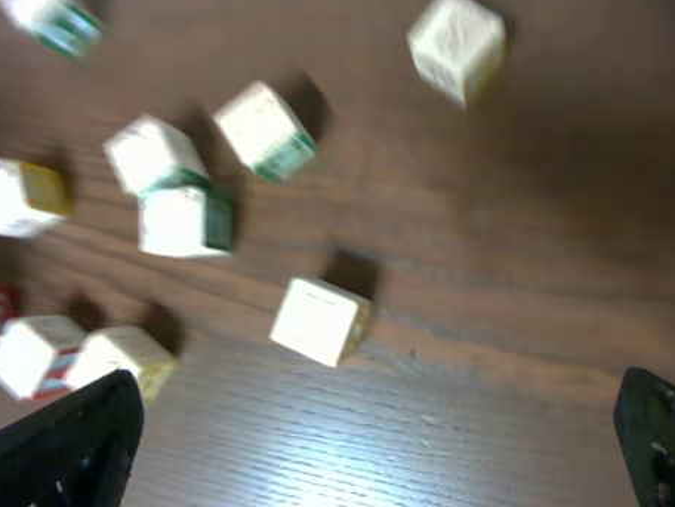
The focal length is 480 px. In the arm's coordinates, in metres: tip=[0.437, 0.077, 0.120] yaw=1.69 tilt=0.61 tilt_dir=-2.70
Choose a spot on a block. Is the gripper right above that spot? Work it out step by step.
Block: pixel (458, 31)
Going straight down, the gripper lands at: (432, 355)
Offset right in the image ~ 0.016 m
Offset up in the image ~ 0.139 m
Image right, in the arm's axes = (cos(yaw), sin(yaw)) = (cos(1.69), sin(1.69)) = (-0.119, 0.993)
Image up, in the arm's axes = (-sin(yaw), cos(yaw)) = (-0.993, -0.119)
Move = offset right * image right + offset up * image up = 0.016 * (-0.119, 0.993) + 0.139 * (-0.993, -0.119) = (-0.140, -0.001) m
Goal = tip + move = (0.437, 0.077) + (-0.140, -0.001) = (0.297, 0.076) m
Distance to move = sqrt((-0.140)**2 + (-0.001)**2) = 0.140 m
Lined up (within 0.02 m)? 0.140 >= 0.02, so no
